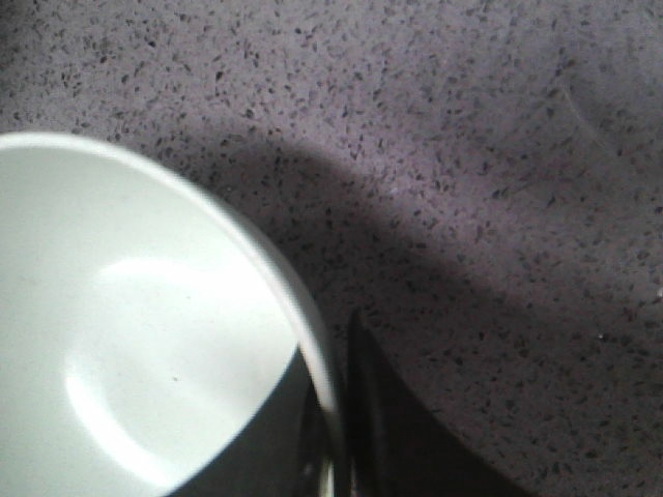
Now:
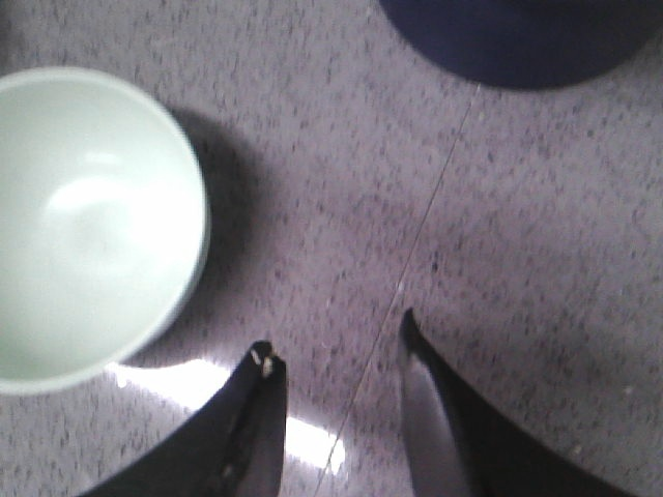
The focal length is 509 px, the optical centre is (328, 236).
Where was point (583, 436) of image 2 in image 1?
out of view
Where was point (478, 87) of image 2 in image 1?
out of view
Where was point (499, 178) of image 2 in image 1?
out of view
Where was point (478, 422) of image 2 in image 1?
on the gripper
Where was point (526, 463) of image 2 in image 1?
on the gripper
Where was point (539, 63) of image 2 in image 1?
out of view
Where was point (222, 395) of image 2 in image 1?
on the gripper
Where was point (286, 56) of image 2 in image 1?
[468, 60]
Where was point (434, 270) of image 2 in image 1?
out of view
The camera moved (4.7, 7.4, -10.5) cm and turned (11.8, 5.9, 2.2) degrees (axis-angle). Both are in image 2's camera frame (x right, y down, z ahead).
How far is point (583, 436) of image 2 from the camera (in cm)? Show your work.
Same point in image 1: out of view, so can't triangulate
Estimated depth ≈ 22.6 cm
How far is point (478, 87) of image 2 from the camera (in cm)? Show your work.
Same point in image 1: out of view, so can't triangulate
Estimated depth ≈ 26.2 cm
